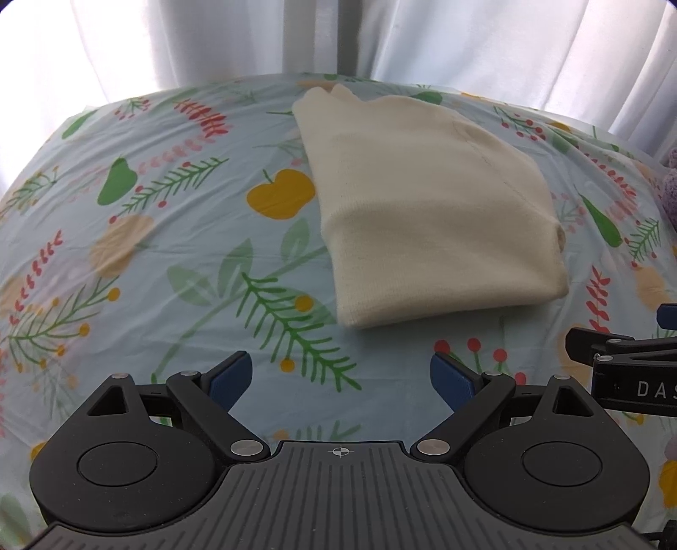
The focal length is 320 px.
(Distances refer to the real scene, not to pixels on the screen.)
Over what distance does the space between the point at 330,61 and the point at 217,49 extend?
0.189 m

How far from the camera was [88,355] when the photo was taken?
197 millimetres

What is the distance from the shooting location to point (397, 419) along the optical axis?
19.3cm

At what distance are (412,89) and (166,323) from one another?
0.443m

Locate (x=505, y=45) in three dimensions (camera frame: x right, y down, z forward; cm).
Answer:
(28.3, -40.2, 37.2)

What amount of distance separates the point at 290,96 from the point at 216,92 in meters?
0.121

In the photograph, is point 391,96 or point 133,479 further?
point 391,96

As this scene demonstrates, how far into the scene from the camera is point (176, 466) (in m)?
0.051

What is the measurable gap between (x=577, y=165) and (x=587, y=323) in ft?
0.894

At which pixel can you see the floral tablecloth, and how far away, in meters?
(148, 254), 0.250 meters

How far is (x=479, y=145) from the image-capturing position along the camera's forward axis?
0.904 feet

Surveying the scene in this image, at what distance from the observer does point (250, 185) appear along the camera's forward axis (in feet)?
0.972

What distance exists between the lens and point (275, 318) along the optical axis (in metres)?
0.227

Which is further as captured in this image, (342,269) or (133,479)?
(342,269)

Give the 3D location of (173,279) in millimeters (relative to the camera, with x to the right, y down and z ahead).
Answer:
(-139, -1, 239)

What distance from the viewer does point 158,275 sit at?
24.0 cm

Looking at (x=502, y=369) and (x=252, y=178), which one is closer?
(x=502, y=369)

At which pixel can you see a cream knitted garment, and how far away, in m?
(427, 212), 0.222 m

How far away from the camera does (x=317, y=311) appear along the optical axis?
0.759 feet
